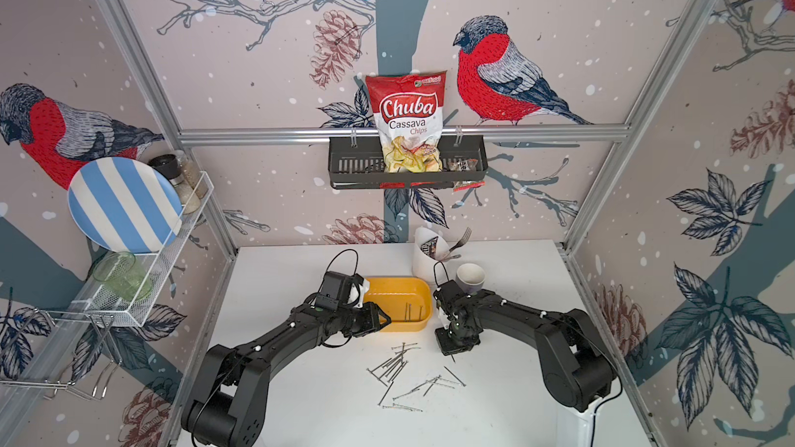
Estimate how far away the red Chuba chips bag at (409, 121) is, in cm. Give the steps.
Opposite edges: (375, 121), (443, 121)
Actual span ~ 16.4 cm
Span in the image = 443 - 375 = 68 px
Focal length ~ 360 px
Distance from the camera = focal length * actual span / span in the image = 360 * 16.4 / 68 = 86.8 cm
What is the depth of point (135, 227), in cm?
75.2
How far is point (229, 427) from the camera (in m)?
0.464
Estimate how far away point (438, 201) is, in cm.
117.3
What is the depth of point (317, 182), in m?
1.109
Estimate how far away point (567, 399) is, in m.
0.532
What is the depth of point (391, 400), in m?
0.897
